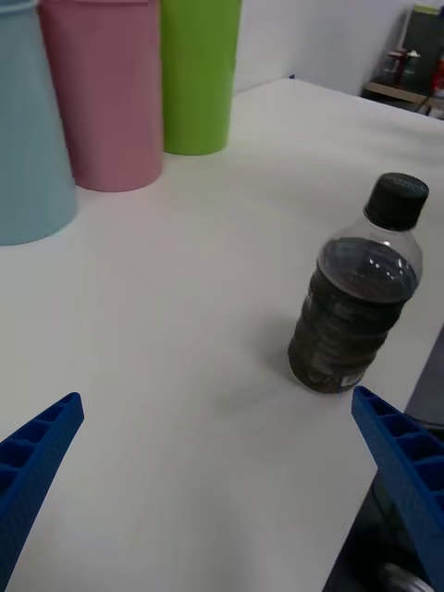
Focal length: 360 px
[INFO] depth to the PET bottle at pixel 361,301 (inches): 9.3
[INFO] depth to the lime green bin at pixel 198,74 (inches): 21.1
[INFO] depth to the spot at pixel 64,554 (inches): 8.9
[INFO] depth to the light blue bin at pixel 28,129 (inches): 14.3
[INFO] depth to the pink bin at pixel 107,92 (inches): 16.9
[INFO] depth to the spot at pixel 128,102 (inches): 17.6
